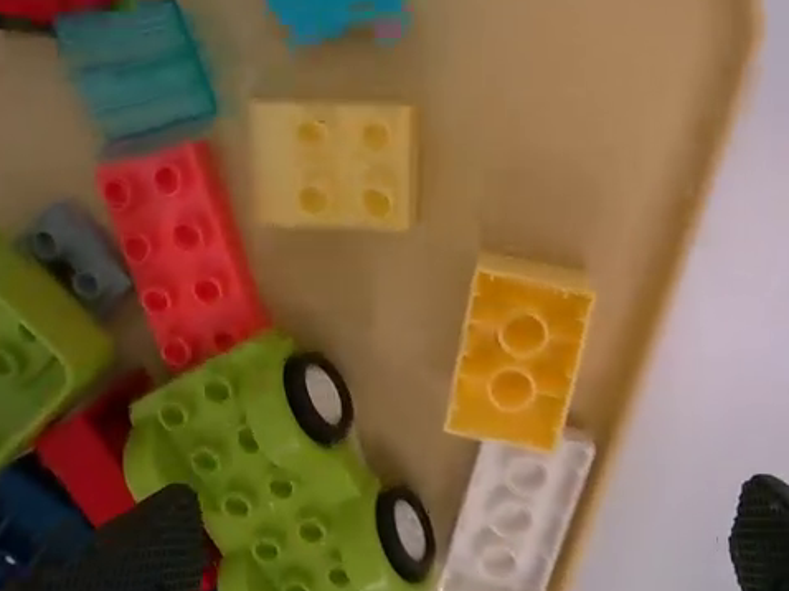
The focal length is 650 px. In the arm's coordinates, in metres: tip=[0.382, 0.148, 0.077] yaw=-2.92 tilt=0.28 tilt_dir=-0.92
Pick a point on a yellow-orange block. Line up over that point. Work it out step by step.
Yellow-orange block: at (520, 349)
Spot straight below the gripper: (506, 352)
Error right in the image ≈ 0.004 m
Error up in the image ≈ 0.001 m
Image right, in the arm's axes = (cos(yaw), sin(yaw)) = (cos(-2.92), sin(-2.92)) = (-0.976, -0.220)
Image up, in the arm's axes = (-sin(yaw), cos(yaw)) = (0.220, -0.976)
Move = error right × image right + error up × image up = 0.004 × (-0.976, -0.220) + 0.001 × (0.220, -0.976) = (-0.004, -0.002) m
Target = tip + move = (0.382, 0.148) + (-0.004, -0.002) = (0.378, 0.146) m
Distance to move = √((-0.004)² + (-0.002)²) = 0.004 m
Lined up to begin with (within 0.02 m)? 0.004 < 0.02, so yes
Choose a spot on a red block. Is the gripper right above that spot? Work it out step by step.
Red block: at (182, 251)
Spot straight below the gripper: (506, 352)
Error right in the image ≈ -0.092 m
Error up in the image ≈ 0.026 m
Image right, in the arm's axes = (cos(yaw), sin(yaw)) = (cos(-2.92), sin(-2.92)) = (-0.976, -0.220)
Image up, in the arm's axes = (-sin(yaw), cos(yaw)) = (0.220, -0.976)
Move = error right × image right + error up × image up = -0.092 × (-0.976, -0.220) + 0.026 × (0.220, -0.976) = (0.096, -0.005) m
Target = tip + move = (0.382, 0.148) + (0.096, -0.005) = (0.478, 0.143) m
Distance to move = √(0.096² + (-0.005)²) = 0.096 m
Lined up (within 0.02 m)? 0.096 ≥ 0.02, so no
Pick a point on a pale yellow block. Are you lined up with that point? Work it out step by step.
Pale yellow block: at (332, 167)
Spot straight below the gripper: (506, 352)
Error right in the image ≈ -0.044 m
Error up in the image ≈ 0.049 m
Image right, in the arm's axes = (cos(yaw), sin(yaw)) = (cos(-2.92), sin(-2.92)) = (-0.976, -0.220)
Image up, in the arm's axes = (-sin(yaw), cos(yaw)) = (0.220, -0.976)
Move = error right × image right + error up × image up = -0.044 × (-0.976, -0.220) + 0.049 × (0.220, -0.976) = (0.054, -0.038) m
Target = tip + move = (0.382, 0.148) + (0.054, -0.038) = (0.436, 0.110) m
Distance to move = √(0.054² + (-0.038)²) = 0.066 m
Lined up (within 0.02 m)? 0.066 ≥ 0.02, so no
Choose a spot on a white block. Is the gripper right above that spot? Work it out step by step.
White block: at (519, 525)
Spot straight below the gripper: (506, 352)
Error right in the image ≈ 0.003 m
Error up in the image ≈ -0.059 m
Image right, in the arm's axes = (cos(yaw), sin(yaw)) = (cos(-2.92), sin(-2.92)) = (-0.976, -0.220)
Image up, in the arm's axes = (-sin(yaw), cos(yaw)) = (0.220, -0.976)
Move = error right × image right + error up × image up = 0.003 × (-0.976, -0.220) + (-0.059) × (0.220, -0.976) = (-0.016, 0.057) m
Target = tip + move = (0.382, 0.148) + (-0.016, 0.057) = (0.366, 0.205) m
Distance to move = √((-0.016)² + 0.057²) = 0.059 m
Lined up (within 0.02 m)? 0.059 ≥ 0.02, so no
